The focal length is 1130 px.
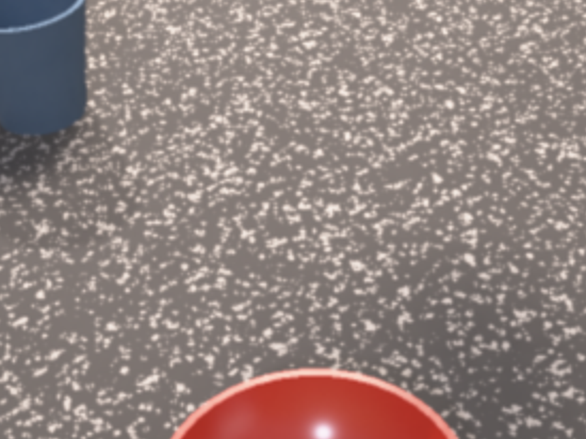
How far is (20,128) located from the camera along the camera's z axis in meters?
0.697

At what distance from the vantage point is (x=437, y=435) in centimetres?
45.2

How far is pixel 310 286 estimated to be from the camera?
57.5 cm

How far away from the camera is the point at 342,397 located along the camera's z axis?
1.566 ft
